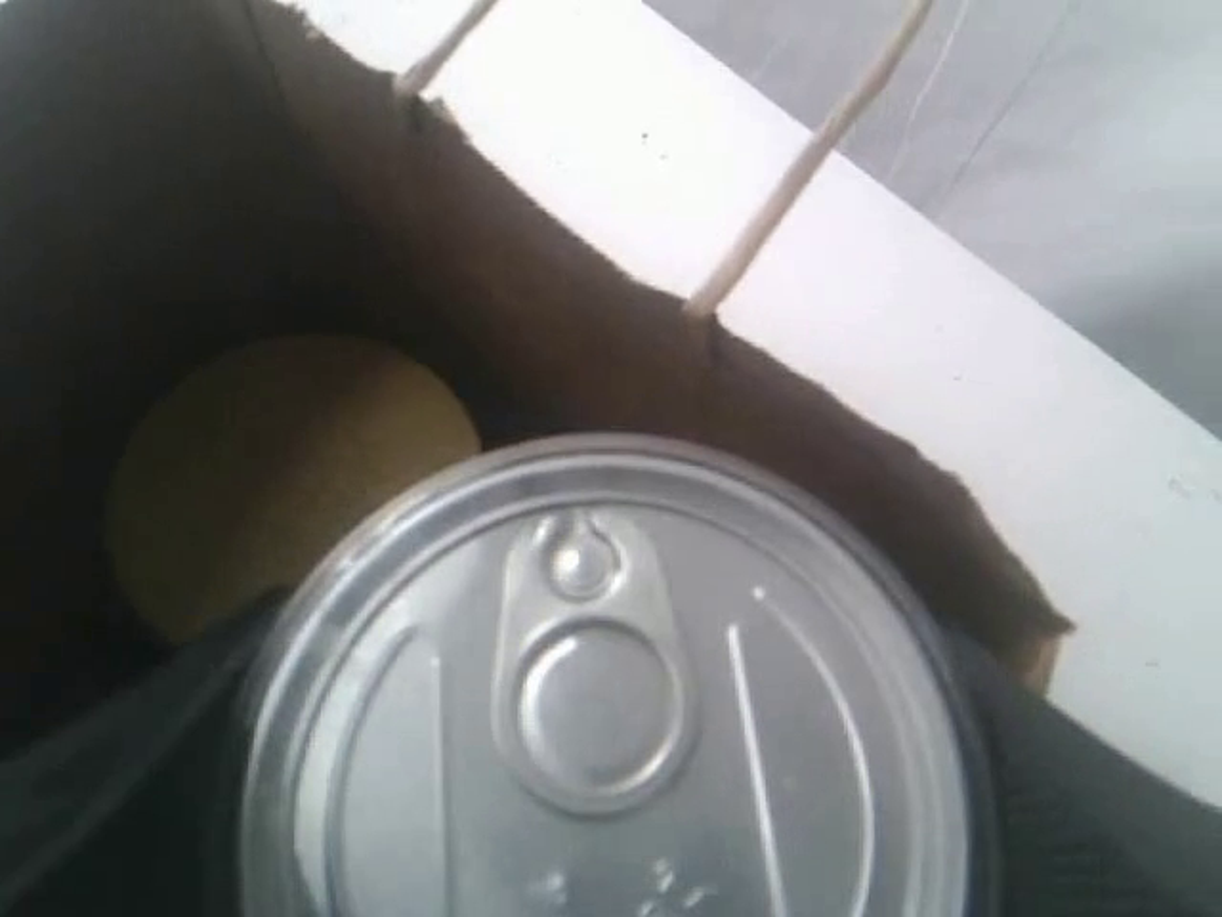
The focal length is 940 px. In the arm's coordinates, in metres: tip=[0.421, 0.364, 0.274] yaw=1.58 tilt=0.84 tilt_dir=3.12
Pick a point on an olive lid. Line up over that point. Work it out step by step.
Olive lid: pixel (270, 480)
Spot straight below the gripper: (565, 828)
Gap right in the image ≈ -0.077 m
Gap up in the image ≈ 0.066 m
Image right, in the arm's axes = (cos(yaw), sin(yaw)) = (cos(1.58), sin(1.58)) = (-0.009, 1.000)
Image up, in the arm's axes = (-sin(yaw), cos(yaw)) = (-1.000, -0.009)
Move = gap right × image right + gap up × image up = -0.077 × (-0.009, 1.000) + 0.066 × (-1.000, -0.009) = (-0.065, -0.078) m
New position = tip + move = (0.421, 0.364) + (-0.065, -0.078) = (0.356, 0.286) m
Distance to move = √((-0.065)² + (-0.078)²) = 0.102 m
Lined up before moving (within 0.02 m)? 0.102 ≥ 0.02, so no
